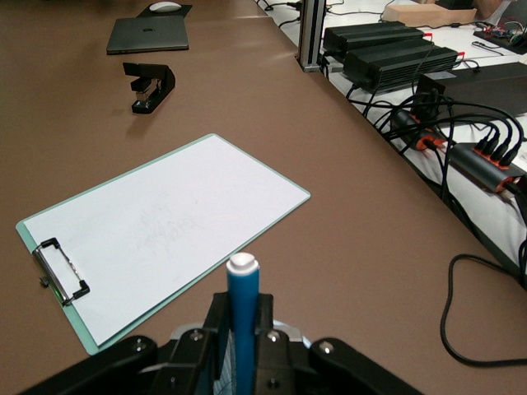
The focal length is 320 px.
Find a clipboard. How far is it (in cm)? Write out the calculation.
Position in the image: (128, 243)
Endpoints: (53, 290), (263, 163)
Size in pixels = √((263 - 53)² + (290 - 163)²) = 245 px
Physical size ≈ 30.6 cm
Distance = focal length · physical size / size in pixels = 320 · 30.6 / 245 = 40.0 cm
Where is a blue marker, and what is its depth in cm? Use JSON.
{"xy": [242, 265], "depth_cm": 14.7}
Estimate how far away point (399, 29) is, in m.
0.866
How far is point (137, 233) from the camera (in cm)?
38.0
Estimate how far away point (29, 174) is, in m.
0.462
